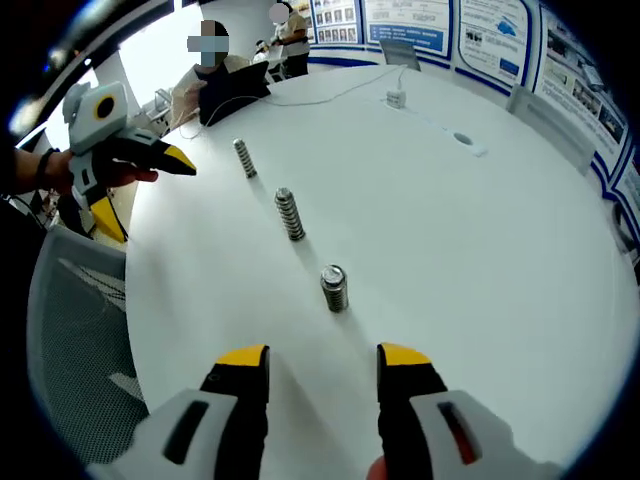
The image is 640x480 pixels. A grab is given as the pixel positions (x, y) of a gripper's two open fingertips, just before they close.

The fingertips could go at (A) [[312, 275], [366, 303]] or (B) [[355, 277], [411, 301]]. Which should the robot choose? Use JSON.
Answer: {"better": "A", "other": "finger_hits_object"}

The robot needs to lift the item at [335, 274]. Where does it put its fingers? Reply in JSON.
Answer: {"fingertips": [[308, 298], [362, 290]]}

